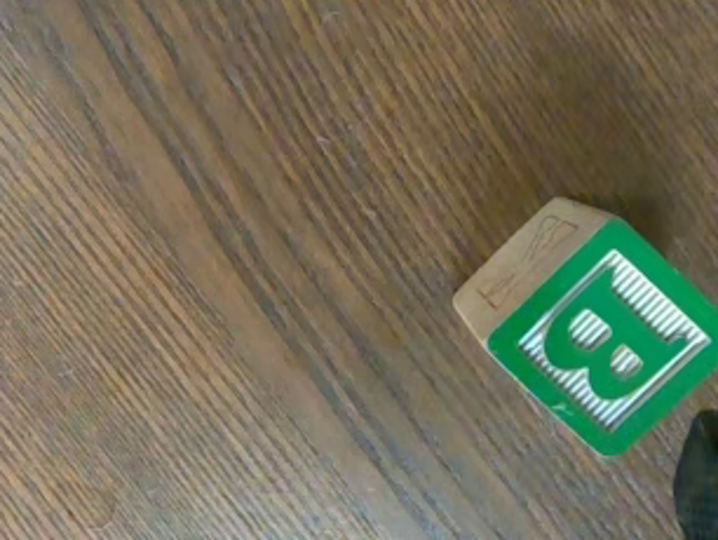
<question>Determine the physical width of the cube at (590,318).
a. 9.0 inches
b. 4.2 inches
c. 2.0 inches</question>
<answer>c</answer>
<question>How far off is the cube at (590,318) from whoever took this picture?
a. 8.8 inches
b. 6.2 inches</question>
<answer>b</answer>
